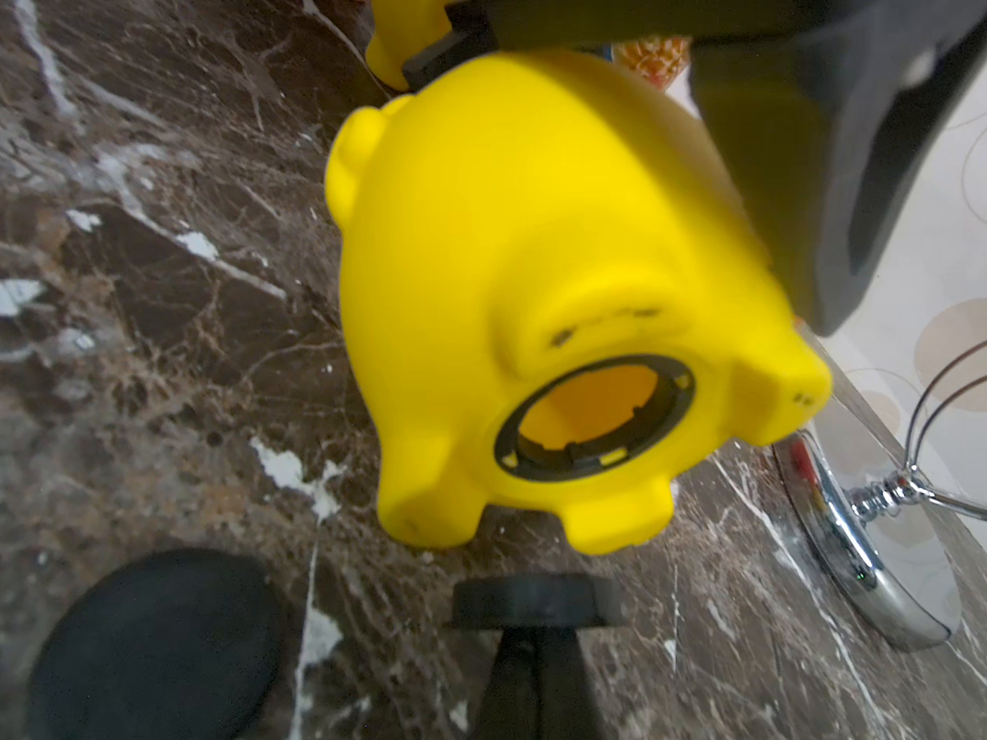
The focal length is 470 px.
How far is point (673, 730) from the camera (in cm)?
14.0
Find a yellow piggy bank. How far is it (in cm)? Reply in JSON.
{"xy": [573, 338], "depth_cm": 6.6}
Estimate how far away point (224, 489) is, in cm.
10.4
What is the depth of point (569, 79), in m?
0.077
